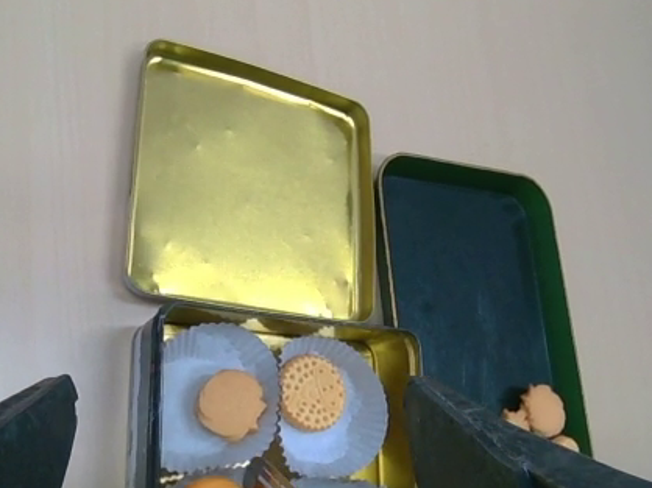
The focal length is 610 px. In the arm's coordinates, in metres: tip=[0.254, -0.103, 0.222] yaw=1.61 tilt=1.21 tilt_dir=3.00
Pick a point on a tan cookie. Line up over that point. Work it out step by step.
Tan cookie: at (312, 390)
Where the gripper would land: (88, 449)
Offset right in the image ~ 0.133 m
Offset up in the image ~ 0.040 m
Image right, in the arm's axes = (cos(yaw), sin(yaw)) = (cos(1.61), sin(1.61)) = (-0.039, 0.999)
Image up, in the arm's axes = (-sin(yaw), cos(yaw)) = (-0.999, -0.039)
Move = offset right * image right + offset up * image up = 0.133 * (-0.039, 0.999) + 0.040 * (-0.999, -0.039) = (-0.045, 0.131) m
Goal = tip + move = (0.254, -0.103) + (-0.045, 0.131) = (0.209, 0.028) m
Distance to move = sqrt((-0.045)**2 + 0.131**2) = 0.139 m
Lined up before the move (within 0.02 m)? 0.139 >= 0.02, so no
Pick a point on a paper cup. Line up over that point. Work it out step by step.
Paper cup: at (208, 348)
Where the gripper would land: (88, 449)
Offset right in the image ~ 0.061 m
Offset up in the image ~ 0.060 m
Image right, in the arm's axes = (cos(yaw), sin(yaw)) = (cos(1.61), sin(1.61)) = (-0.039, 0.999)
Image up, in the arm's axes = (-sin(yaw), cos(yaw)) = (-0.999, -0.039)
Move = offset right * image right + offset up * image up = 0.061 * (-0.039, 0.999) + 0.060 * (-0.999, -0.039) = (-0.062, 0.059) m
Goal = tip + move = (0.254, -0.103) + (-0.062, 0.059) = (0.192, -0.044) m
Distance to move = sqrt((-0.062)**2 + 0.059**2) = 0.086 m
Lined up before the move (within 0.02 m)? 0.086 >= 0.02, so no
